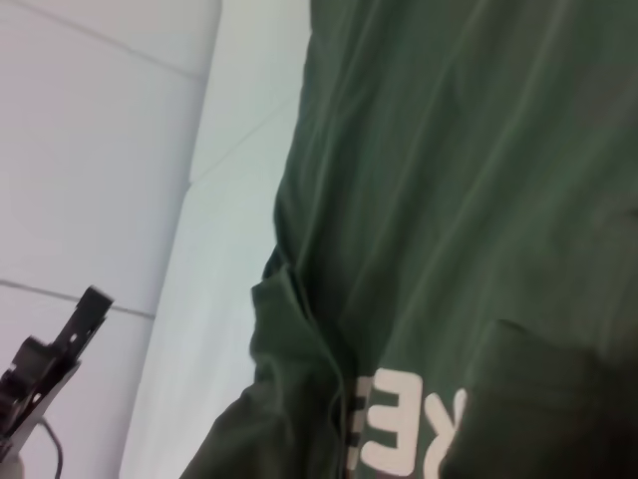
how far is it the shirt @ (449, 150) to the surface at (425, 102) 4.9 centimetres
The surface at (225, 85) nearer to the lens than the shirt @ (449, 150)? nope
If I'm looking through this camera, how far away is the surface at (173, 193)? Roughly 95.4 centimetres.
Tell me the distance from the viewpoint to the surface at (331, 231). 44.9 centimetres from the camera.
Which is nearer to the camera, would you say: the surface at (103, 286) or the surface at (425, 102)? Pretty sure it's the surface at (425, 102).
Estimate the camera's range to the surface at (48, 307). The depth is 84.4 centimetres.
how far away is the surface at (111, 447) from the camera in this shot It's 84.7 centimetres away.
What's the length of the vector from the surface at (225, 85) to the surface at (103, 286)? roughly 34.0 centimetres
